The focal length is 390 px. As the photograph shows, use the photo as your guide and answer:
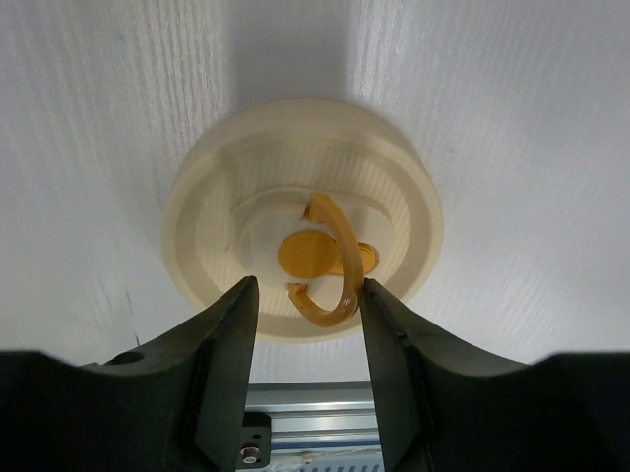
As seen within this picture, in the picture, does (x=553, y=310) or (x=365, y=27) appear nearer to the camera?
(x=365, y=27)

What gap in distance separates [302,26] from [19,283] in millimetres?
171

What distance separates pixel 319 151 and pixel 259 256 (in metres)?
0.049

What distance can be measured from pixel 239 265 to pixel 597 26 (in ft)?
0.521

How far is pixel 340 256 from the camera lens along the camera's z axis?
157mm

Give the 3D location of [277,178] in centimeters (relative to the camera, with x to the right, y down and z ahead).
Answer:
(-1.4, -2.2, 14.1)

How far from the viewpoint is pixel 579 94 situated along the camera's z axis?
147mm

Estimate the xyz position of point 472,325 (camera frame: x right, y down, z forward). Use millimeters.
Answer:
(93, 52, 228)

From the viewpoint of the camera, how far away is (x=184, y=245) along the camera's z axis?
152mm

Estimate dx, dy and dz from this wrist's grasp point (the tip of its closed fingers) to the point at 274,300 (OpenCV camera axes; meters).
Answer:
(-0.018, 0.009, 0.028)

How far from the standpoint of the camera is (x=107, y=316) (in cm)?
19.5

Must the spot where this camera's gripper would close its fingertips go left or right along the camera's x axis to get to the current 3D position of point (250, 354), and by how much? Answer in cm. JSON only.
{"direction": "left", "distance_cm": 2.1}

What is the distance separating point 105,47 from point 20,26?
0.079ft

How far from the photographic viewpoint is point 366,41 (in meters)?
0.129

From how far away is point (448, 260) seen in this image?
193mm

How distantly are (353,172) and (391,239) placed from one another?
0.035 metres

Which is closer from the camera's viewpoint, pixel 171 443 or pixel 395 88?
pixel 171 443

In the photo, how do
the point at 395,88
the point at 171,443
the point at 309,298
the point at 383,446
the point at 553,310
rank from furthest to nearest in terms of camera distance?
the point at 553,310
the point at 309,298
the point at 395,88
the point at 383,446
the point at 171,443

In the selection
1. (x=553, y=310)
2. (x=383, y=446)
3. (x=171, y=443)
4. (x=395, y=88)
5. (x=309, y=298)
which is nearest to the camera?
(x=171, y=443)

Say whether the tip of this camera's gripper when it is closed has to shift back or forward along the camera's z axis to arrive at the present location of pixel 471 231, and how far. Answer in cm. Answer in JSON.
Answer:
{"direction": "forward", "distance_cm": 3.4}

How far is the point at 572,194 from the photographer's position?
0.574 ft

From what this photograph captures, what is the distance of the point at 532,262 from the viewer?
7.85 inches

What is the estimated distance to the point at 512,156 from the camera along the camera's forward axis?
160 millimetres

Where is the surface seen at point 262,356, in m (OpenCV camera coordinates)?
(-0.032, 0.069, 0.227)

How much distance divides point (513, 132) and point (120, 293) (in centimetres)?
19.2

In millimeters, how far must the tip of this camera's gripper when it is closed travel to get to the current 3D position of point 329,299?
32

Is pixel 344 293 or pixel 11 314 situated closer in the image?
pixel 344 293
